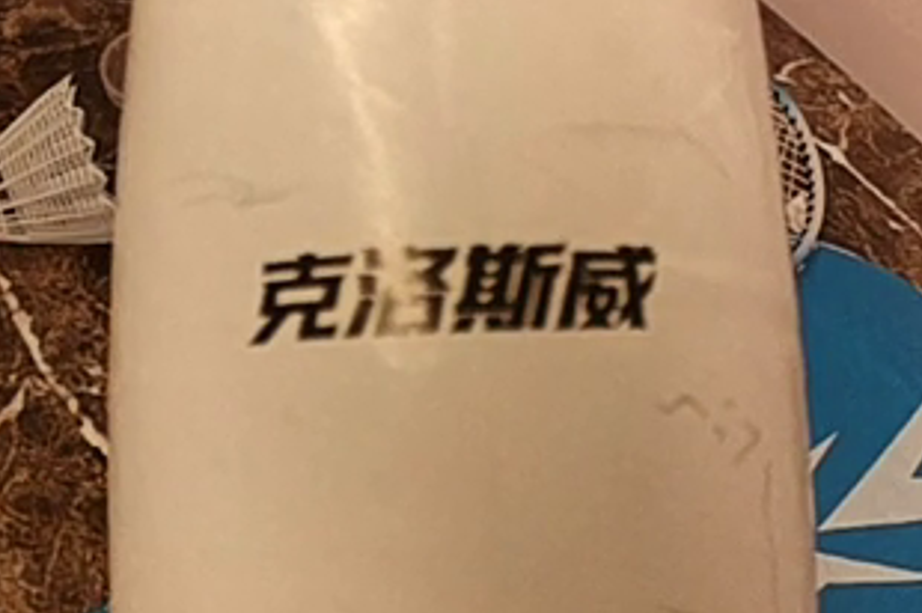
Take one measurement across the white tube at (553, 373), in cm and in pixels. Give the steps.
Physical size ~ 5.0 cm
Edge pixels: (114, 373), (798, 373)
Apparent size = 798 - 114 = 684 px
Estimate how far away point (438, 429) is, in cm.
6.1
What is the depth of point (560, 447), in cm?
6.1
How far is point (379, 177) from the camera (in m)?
0.062
